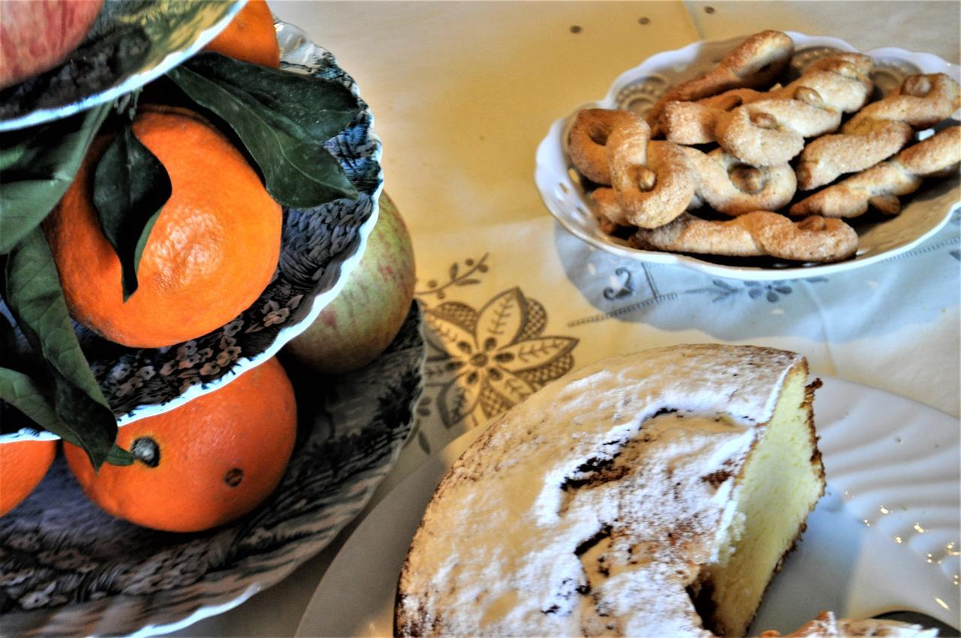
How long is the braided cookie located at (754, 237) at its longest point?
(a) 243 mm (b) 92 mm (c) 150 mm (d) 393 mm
(b) 92 mm
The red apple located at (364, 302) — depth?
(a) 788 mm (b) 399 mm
(b) 399 mm
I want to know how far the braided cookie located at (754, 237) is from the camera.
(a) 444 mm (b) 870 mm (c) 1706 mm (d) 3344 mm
(a) 444 mm
